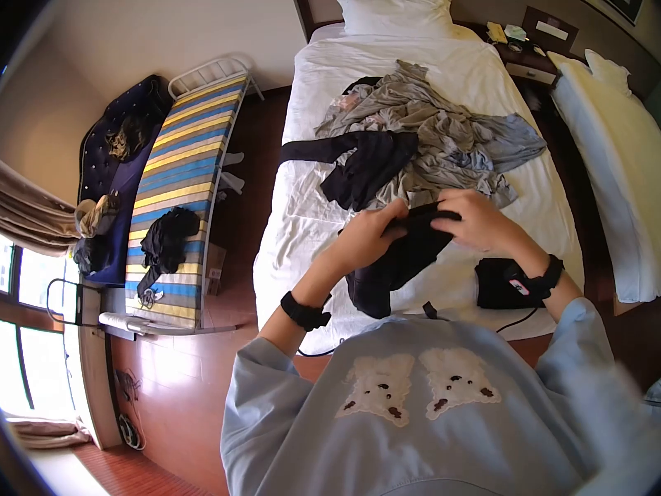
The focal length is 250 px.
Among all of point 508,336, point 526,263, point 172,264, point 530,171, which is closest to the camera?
point 526,263

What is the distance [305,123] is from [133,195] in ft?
4.690

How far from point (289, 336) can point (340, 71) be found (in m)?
1.242

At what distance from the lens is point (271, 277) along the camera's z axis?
2.710 feet

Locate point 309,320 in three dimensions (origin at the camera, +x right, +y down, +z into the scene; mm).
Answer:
(-28, 93, 318)

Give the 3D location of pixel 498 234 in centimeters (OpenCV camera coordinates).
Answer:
(20.9, -1.7, 26.6)

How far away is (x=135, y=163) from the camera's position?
1.449 metres

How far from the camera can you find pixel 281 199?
93.5cm

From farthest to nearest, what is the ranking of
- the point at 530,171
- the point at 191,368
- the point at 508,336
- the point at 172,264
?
the point at 191,368
the point at 172,264
the point at 530,171
the point at 508,336

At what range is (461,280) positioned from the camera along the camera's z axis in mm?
716

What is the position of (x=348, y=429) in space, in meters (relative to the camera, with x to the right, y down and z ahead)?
(0.013, 0.166, 0.188)

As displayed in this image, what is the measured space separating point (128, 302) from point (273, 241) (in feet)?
4.214

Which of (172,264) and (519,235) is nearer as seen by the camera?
(519,235)

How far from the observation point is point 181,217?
3.904ft

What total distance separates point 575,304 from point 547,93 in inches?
82.97

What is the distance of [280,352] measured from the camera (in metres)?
0.300

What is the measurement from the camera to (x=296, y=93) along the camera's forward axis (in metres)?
1.106

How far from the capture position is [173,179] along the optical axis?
134.4 centimetres

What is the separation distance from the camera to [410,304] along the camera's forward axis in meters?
0.717

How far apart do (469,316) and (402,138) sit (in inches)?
24.21

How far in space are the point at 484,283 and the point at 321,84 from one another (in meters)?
1.118

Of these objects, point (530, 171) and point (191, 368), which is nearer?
point (530, 171)
